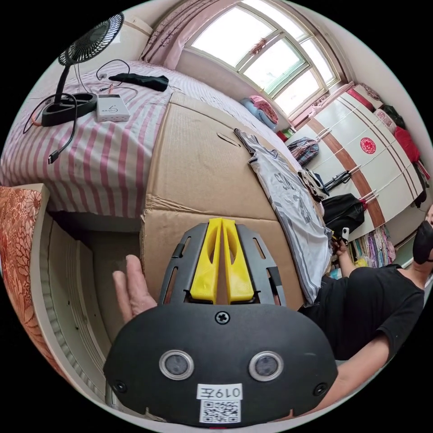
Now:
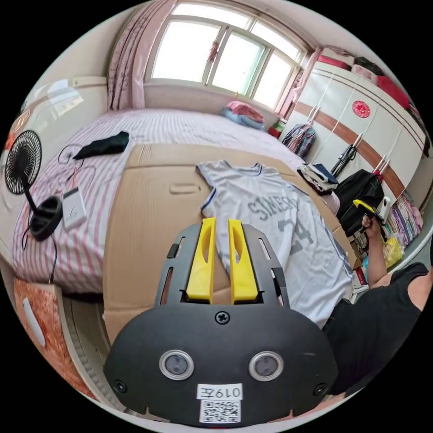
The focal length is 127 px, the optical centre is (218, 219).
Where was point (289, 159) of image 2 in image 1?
[292, 162]
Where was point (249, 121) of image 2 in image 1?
[265, 118]
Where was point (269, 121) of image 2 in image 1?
[281, 125]
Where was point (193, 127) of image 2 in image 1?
[221, 102]
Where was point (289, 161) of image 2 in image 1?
[292, 163]
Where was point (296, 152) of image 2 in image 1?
[297, 160]
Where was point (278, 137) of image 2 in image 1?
[284, 142]
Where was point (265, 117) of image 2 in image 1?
[279, 120]
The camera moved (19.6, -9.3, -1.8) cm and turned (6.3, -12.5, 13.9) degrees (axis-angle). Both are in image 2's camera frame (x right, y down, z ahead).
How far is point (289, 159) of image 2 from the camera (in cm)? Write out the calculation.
Same point in image 1: (292, 162)
Lens distortion: too large to triangulate
Depth ≈ 108.3 cm
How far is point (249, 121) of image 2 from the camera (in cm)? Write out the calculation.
Same point in image 1: (265, 118)
Lens distortion: too large to triangulate
Depth ≈ 147.1 cm
